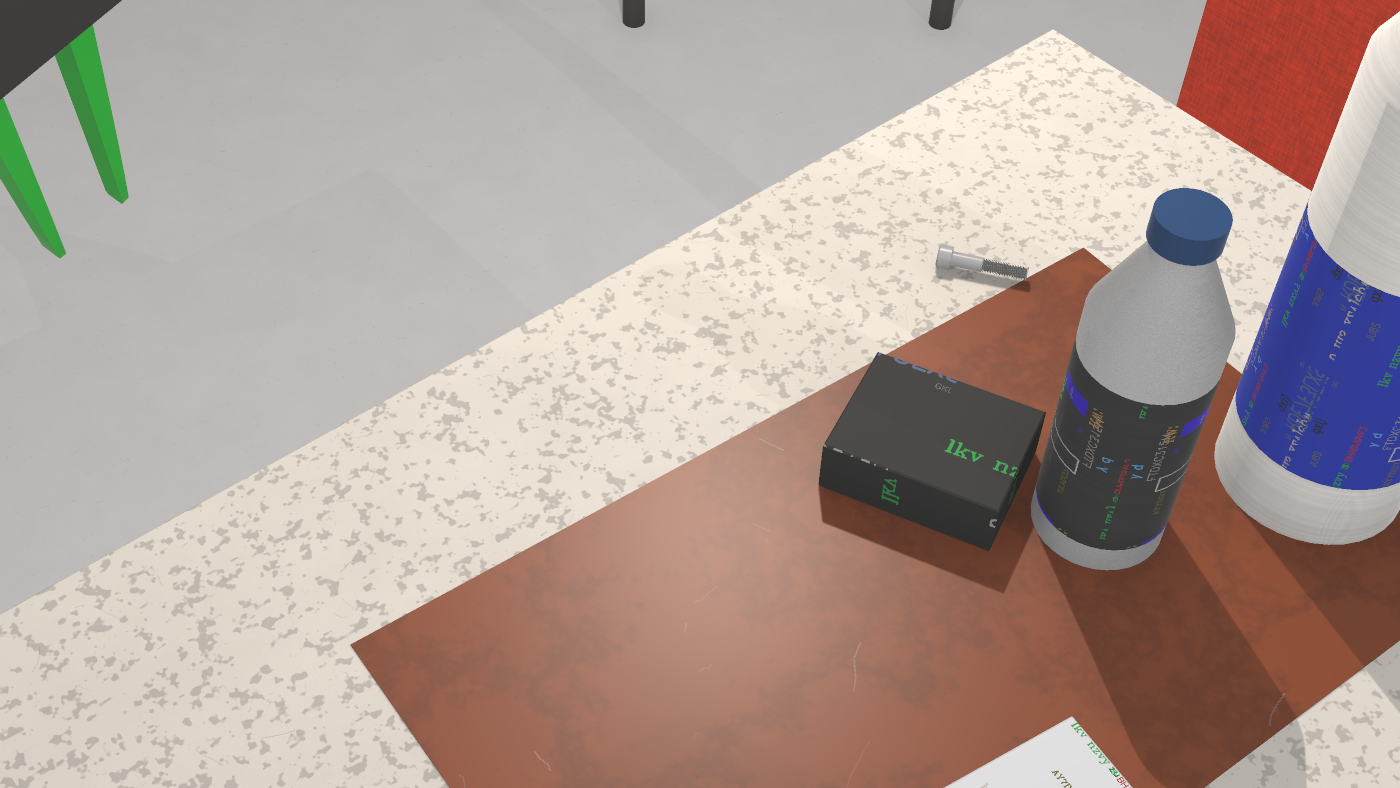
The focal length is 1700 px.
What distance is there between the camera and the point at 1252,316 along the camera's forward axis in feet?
2.888

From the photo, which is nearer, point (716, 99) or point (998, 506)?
point (998, 506)

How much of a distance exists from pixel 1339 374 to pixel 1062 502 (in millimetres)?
127

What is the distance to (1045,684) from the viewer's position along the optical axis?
72.7cm

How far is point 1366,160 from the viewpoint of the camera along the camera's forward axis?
0.647m

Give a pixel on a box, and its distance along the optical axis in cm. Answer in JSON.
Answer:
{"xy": [931, 450], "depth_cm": 77.4}

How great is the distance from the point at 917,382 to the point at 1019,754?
0.267 m

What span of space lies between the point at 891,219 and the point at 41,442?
3.375ft

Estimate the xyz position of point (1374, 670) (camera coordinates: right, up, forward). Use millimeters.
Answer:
(292, -120, 736)

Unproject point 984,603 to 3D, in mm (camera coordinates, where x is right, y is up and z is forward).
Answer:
(126, -93, 754)

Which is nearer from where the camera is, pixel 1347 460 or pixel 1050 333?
pixel 1347 460

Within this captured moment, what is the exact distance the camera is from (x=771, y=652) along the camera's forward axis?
28.92 inches

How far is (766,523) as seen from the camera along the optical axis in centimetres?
78.2

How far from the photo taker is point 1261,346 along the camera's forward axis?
750 millimetres

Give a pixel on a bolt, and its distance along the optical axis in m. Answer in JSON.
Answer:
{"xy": [976, 263], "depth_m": 0.888}

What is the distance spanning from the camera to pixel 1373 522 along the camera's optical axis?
0.774 m

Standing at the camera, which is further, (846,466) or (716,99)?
(716,99)

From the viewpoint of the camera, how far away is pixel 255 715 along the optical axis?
709 mm

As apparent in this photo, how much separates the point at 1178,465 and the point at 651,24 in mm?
1486
